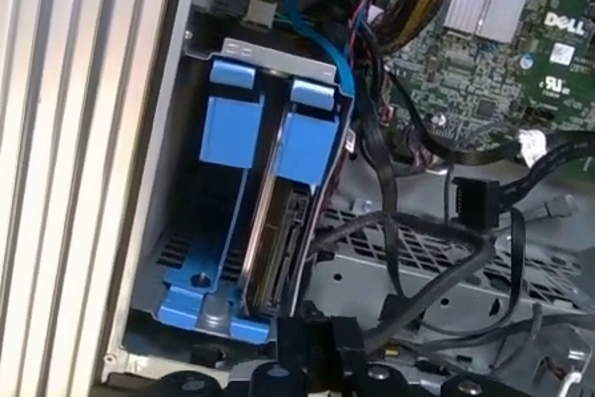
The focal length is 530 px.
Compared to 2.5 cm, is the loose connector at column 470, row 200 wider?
no
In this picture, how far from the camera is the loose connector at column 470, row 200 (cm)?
around 15.6 cm
